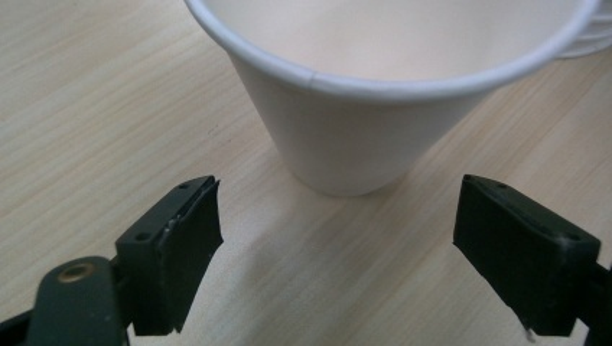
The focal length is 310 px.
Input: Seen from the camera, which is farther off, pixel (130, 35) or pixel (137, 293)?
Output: pixel (130, 35)
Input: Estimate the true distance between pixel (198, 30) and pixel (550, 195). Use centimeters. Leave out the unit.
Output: 19.9
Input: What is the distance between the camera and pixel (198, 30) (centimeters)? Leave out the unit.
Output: 18.1
